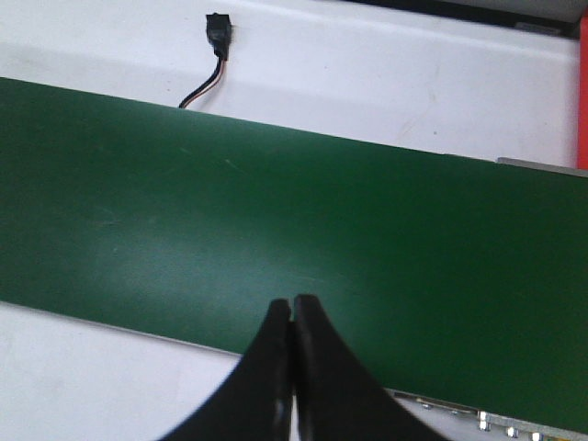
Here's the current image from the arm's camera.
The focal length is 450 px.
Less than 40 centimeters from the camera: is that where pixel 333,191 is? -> Yes
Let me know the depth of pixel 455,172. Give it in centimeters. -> Approximately 28.5 centimeters
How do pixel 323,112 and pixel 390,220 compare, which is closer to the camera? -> Pixel 390,220
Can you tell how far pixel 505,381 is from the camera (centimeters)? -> Approximately 24.5 centimeters
